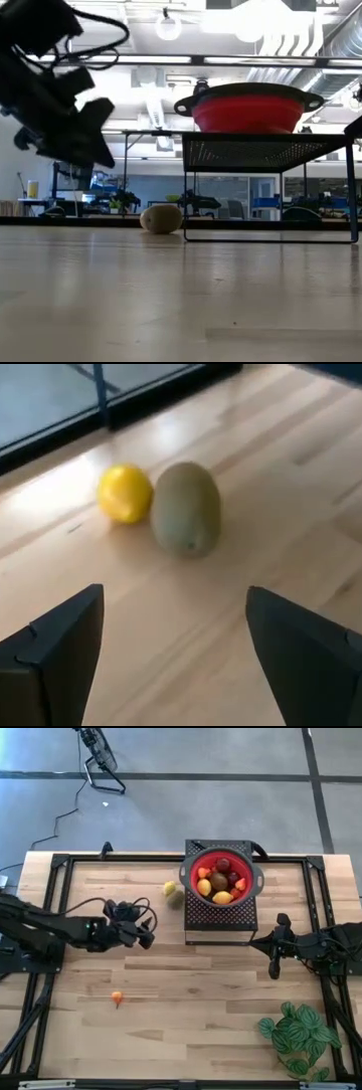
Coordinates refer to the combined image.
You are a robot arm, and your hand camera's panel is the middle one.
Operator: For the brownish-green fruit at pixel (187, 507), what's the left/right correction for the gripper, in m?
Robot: 0.018 m to the right
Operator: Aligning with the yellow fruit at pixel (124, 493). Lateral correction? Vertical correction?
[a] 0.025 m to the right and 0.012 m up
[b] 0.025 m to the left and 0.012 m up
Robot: b
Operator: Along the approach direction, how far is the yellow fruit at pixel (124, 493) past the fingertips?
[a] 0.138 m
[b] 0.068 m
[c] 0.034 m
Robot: a
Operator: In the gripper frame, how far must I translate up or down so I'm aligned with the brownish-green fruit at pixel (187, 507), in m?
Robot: 0.008 m up
